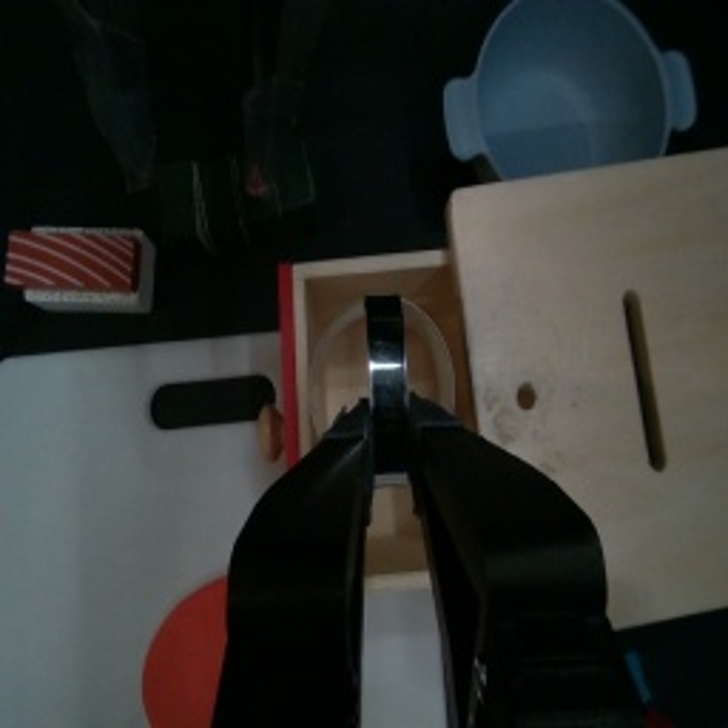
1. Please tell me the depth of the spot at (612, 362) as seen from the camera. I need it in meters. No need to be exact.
0.18 meters from the camera.
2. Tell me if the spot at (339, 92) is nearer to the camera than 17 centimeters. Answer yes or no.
No
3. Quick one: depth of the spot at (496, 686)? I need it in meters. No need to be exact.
Somewhere near 0.07 meters.
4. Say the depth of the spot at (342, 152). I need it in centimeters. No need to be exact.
30 centimeters from the camera.
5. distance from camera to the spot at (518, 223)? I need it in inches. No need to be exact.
Approximately 7 inches.
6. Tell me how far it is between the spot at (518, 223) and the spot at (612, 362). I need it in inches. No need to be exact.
Somewhere around 2 inches.
